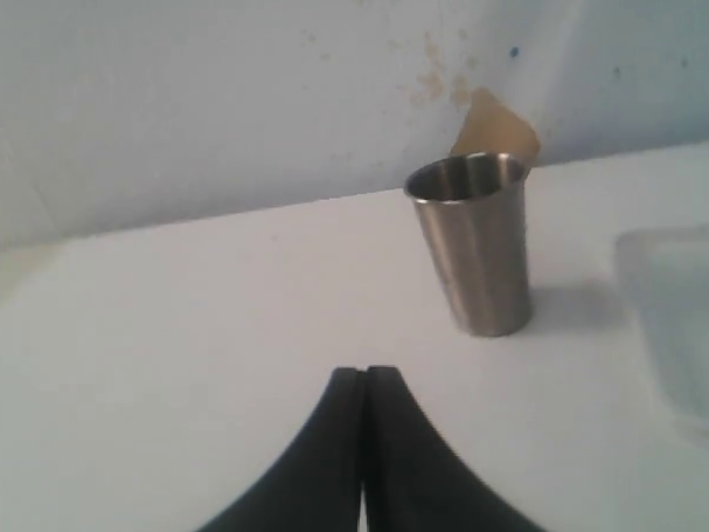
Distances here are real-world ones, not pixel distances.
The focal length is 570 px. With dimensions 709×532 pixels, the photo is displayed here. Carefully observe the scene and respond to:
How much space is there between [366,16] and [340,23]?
1.27 inches

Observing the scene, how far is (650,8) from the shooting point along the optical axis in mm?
628

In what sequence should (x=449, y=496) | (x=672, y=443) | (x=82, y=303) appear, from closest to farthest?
(x=449, y=496)
(x=672, y=443)
(x=82, y=303)

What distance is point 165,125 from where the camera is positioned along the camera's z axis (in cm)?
78.6

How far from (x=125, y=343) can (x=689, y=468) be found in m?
0.470

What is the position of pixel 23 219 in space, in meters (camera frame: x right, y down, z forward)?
(-0.512, -0.073, 0.899)

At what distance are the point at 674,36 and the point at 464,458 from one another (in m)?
0.554

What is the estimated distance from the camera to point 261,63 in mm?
722

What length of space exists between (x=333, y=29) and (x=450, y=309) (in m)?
0.410

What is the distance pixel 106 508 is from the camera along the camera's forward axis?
0.385m

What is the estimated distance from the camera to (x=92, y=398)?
49.3 centimetres

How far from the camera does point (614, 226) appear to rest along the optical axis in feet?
1.784

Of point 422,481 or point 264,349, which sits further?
point 264,349

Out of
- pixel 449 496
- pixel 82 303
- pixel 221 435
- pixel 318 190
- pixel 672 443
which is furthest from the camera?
pixel 318 190

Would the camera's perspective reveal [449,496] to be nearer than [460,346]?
Yes

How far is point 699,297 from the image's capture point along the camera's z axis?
16.37 inches

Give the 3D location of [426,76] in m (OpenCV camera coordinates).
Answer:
(0.089, -0.233, 0.702)

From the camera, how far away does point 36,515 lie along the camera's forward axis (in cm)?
39.0

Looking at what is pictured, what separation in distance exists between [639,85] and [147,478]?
65.1cm

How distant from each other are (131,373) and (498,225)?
343mm

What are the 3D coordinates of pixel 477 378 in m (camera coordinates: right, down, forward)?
(0.085, 0.078, 0.404)

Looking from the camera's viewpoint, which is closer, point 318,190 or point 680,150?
point 680,150

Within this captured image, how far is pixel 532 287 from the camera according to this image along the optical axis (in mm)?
485
